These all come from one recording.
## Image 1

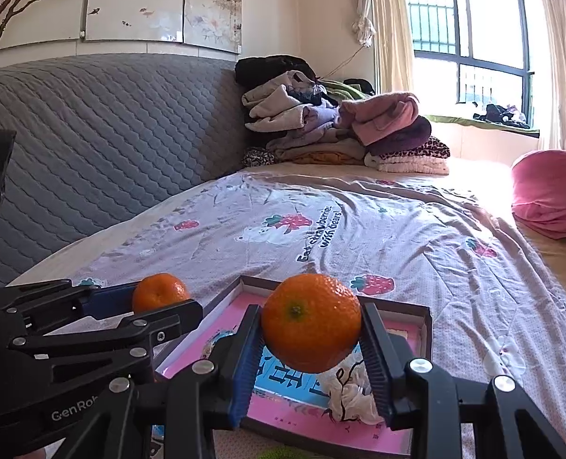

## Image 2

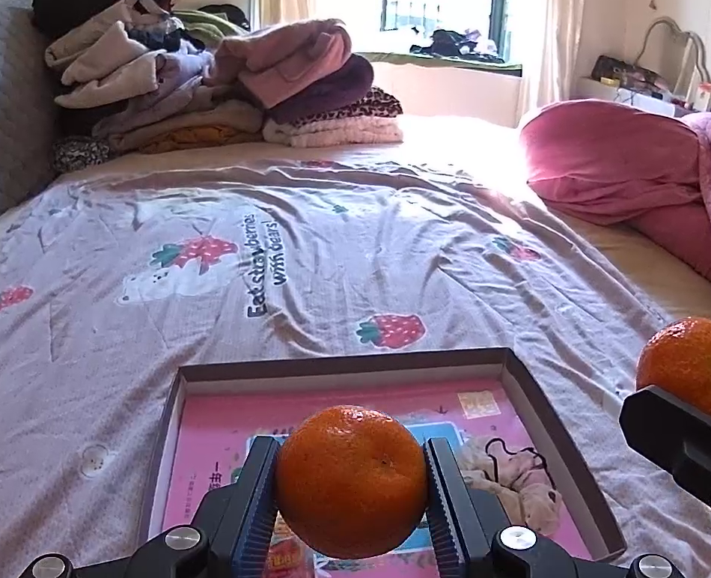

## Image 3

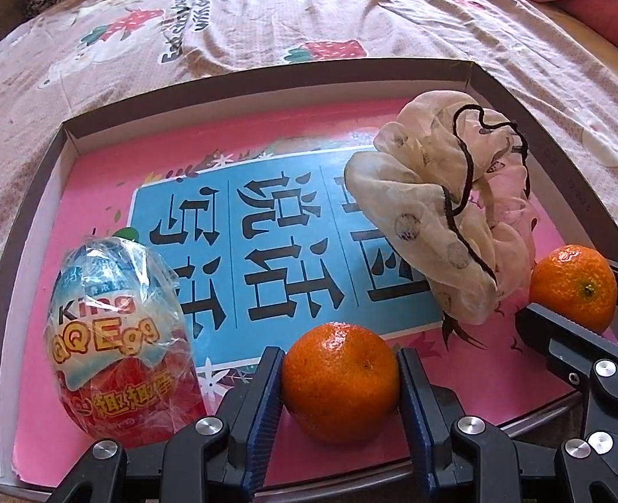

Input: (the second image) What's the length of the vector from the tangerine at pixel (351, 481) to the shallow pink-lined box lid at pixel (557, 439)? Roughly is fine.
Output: 29 cm.
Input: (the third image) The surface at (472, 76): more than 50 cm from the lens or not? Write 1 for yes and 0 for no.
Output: 0
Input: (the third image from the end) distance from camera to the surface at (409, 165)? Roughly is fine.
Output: 112 cm.
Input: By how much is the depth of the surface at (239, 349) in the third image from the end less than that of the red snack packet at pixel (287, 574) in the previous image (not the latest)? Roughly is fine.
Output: 13 cm.
